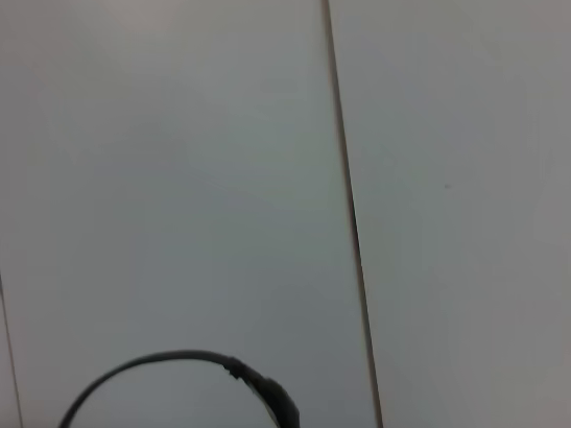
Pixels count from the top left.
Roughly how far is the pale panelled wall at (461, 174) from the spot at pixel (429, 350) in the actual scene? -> About 144 millimetres apart.
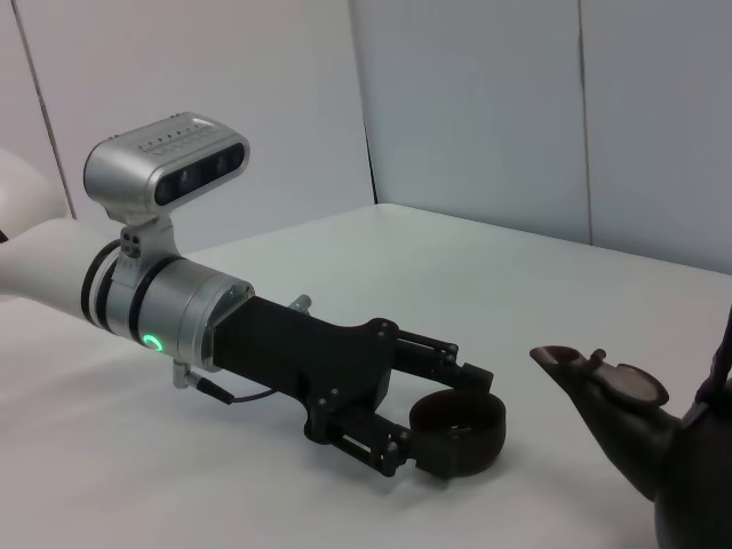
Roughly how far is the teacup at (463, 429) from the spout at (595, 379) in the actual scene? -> About 133 millimetres apart.
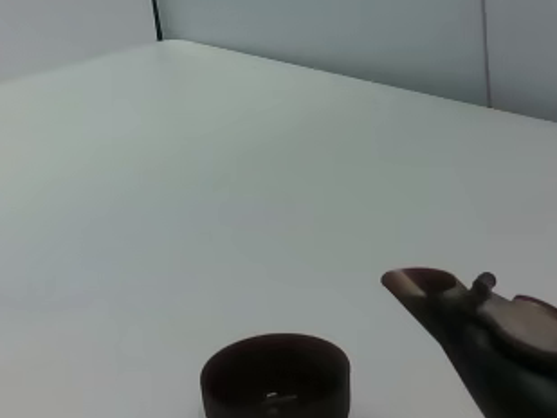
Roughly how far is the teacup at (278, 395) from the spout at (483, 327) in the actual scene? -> About 141 millimetres apart.
